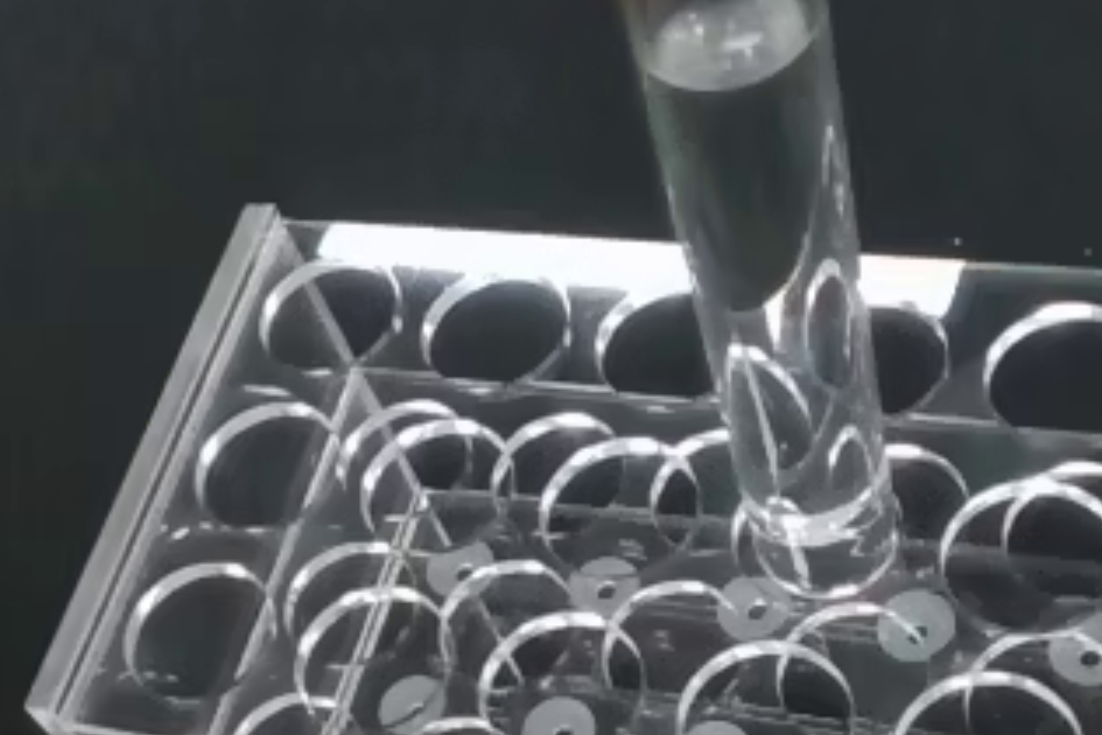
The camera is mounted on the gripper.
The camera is 10.8 inches above the work surface.
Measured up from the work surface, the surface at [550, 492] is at 0.6 inches.
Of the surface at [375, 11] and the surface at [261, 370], the surface at [375, 11] is lower.
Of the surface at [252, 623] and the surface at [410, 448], the surface at [410, 448] is lower.
